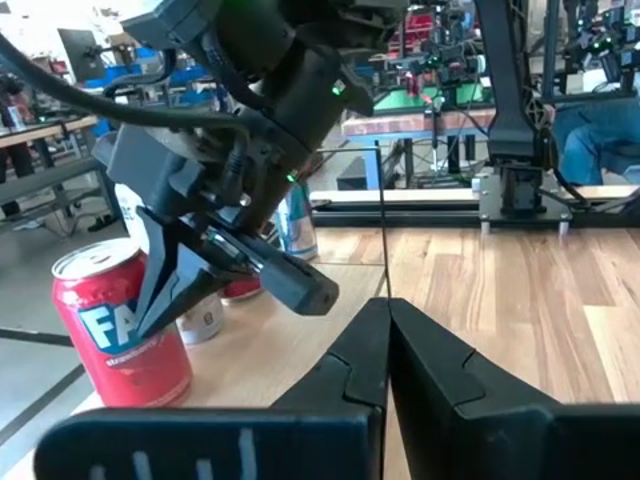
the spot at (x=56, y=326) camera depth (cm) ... 232.1
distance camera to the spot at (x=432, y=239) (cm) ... 64.1
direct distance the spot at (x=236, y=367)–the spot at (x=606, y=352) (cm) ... 32.6
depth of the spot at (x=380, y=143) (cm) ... 178.0
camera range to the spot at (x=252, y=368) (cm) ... 35.9
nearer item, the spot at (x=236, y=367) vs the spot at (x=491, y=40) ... spot at (x=236, y=367)
